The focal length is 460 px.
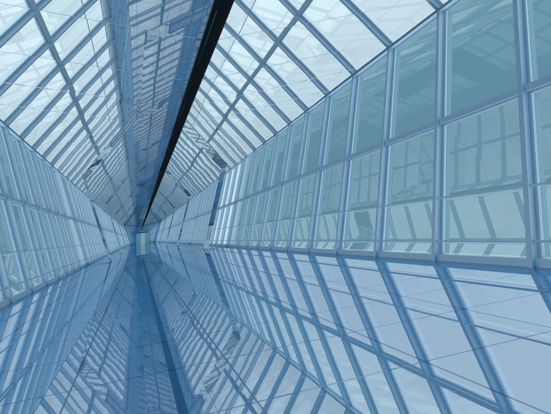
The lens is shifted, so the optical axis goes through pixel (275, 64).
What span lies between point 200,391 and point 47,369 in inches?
66.7

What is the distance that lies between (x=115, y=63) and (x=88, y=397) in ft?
19.3

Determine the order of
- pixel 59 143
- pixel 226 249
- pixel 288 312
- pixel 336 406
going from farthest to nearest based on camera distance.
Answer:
pixel 226 249 → pixel 59 143 → pixel 288 312 → pixel 336 406

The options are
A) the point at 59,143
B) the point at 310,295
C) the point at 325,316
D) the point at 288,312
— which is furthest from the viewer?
the point at 59,143

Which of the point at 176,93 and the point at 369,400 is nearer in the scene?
the point at 369,400

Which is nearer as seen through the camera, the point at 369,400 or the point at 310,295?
the point at 369,400

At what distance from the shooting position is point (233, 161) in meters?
25.4

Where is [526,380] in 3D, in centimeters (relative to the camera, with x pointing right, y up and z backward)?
(122, -153, -221)

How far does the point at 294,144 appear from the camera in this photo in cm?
3497

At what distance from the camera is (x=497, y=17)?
5262cm

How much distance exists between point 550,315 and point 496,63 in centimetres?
5209

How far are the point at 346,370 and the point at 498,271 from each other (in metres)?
3.65

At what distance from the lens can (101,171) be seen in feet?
69.2

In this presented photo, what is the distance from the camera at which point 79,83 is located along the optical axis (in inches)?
362

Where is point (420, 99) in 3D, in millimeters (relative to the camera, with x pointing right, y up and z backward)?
(14134, -3374, -44402)

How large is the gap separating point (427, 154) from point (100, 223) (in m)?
30.5

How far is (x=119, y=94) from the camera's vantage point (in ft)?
31.8

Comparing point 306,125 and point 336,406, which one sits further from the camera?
point 306,125

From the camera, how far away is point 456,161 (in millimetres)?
42846

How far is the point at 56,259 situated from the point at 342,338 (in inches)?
979

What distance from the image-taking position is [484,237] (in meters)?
41.1

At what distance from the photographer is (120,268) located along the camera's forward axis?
1619cm

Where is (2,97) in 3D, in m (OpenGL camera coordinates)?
(-6.33, -0.75, -10.58)
